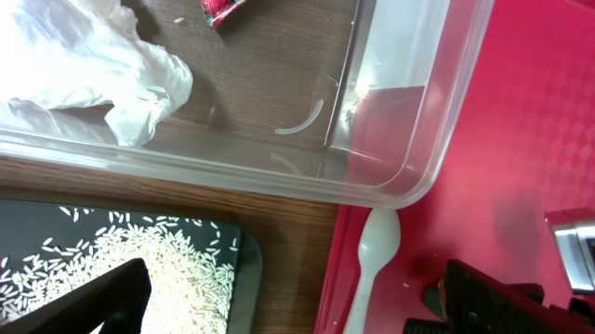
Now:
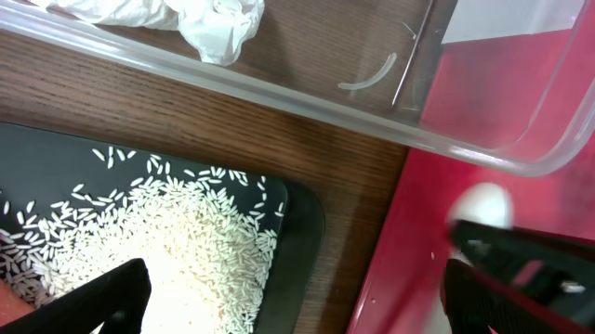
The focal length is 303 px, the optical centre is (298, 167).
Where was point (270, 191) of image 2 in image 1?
[223, 229]
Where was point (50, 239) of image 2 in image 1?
[23, 290]
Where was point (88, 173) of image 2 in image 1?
[56, 227]
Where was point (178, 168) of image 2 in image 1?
[137, 216]
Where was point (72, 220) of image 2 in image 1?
[43, 271]
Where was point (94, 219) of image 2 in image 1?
[63, 268]
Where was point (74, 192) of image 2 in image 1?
[44, 245]
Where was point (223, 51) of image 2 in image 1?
[137, 135]
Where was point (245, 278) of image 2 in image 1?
[207, 310]
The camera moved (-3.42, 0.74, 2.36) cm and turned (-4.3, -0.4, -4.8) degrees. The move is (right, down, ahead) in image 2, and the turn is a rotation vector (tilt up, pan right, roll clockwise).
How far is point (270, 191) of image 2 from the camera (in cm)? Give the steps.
In image 1: (223, 229)
Lens distortion: small
Without the rotation = (223, 229) rotated by (4.3, 0.4, 4.8) degrees = (222, 199)
Parallax in x = 222 - 270 = -48 px
Pixels from centre = 222 - 298 = -76 px
Depth = (focal length * move right - pixels from centre * move ahead) / parallax = (303 * (-3.42) - (-76) * 2.36) / (-48) = (-1036.26 - (-179.36)) / (-48) = -856.9 / (-48) = 17.9 cm
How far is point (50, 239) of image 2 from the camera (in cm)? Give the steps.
In image 1: (23, 290)
Lens distortion: small
Without the rotation = (23, 290) rotated by (4.3, 0.4, 4.8) degrees = (25, 241)
Parallax in x = 25 - 50 = -25 px
Pixels from centre = 25 - 298 = -273 px
Depth = (focal length * move right - pixels from centre * move ahead) / parallax = (303 * (-3.42) - (-273) * 2.36) / (-25) = (-1036.26 - (-644.28)) / (-25) = -391.98 / (-25) = 15.7 cm
